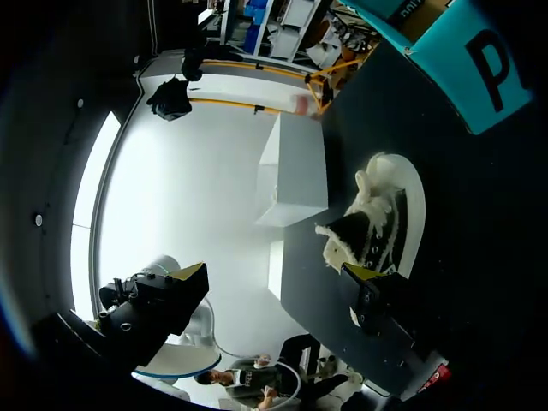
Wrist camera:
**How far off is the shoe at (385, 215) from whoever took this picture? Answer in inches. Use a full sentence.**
The shoe at (385, 215) has a depth from the camera of 7.5 in.

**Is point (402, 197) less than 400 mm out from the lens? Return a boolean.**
True

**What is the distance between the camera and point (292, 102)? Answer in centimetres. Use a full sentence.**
Looking through the camera, point (292, 102) is about 209.2 cm away.

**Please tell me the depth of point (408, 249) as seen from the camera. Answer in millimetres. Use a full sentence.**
The distance from the camera to point (408, 249) is 182 mm.

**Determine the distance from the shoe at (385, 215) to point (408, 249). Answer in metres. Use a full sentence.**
The real-world distance between the shoe at (385, 215) and point (408, 249) is approximately 0.059 m.

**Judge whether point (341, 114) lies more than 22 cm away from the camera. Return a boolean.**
True

